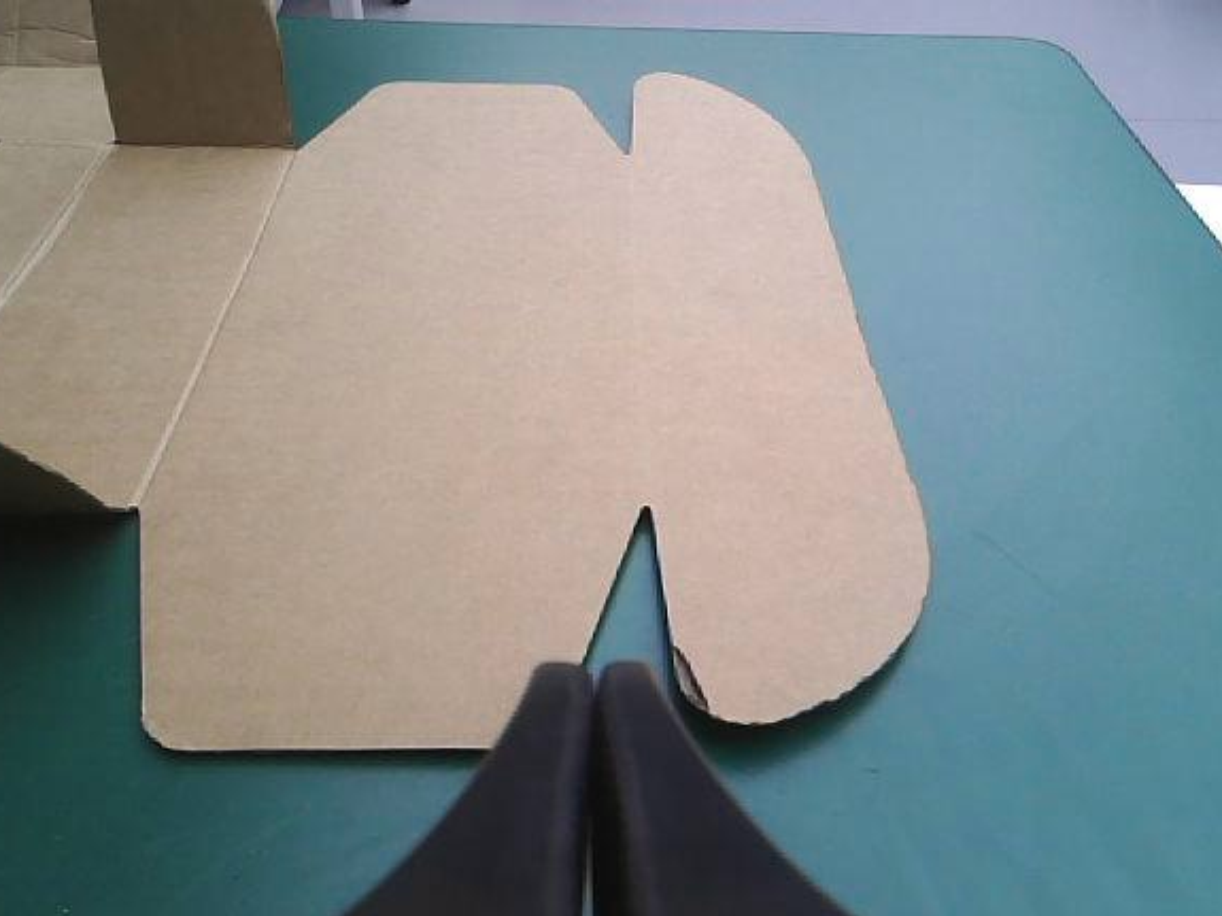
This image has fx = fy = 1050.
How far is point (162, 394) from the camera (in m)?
0.412
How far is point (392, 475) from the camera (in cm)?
38.6
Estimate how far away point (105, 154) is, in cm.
54.9
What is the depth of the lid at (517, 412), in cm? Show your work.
True size ≈ 27.7 cm
Opposite edges: (180, 426), (883, 398)
Apparent size = √((883 − 180)² + (426 − 398)²) = 704 px
Depth = focal length × true size / apparent size = 1050 × 27.7 / 704 = 41.3 cm
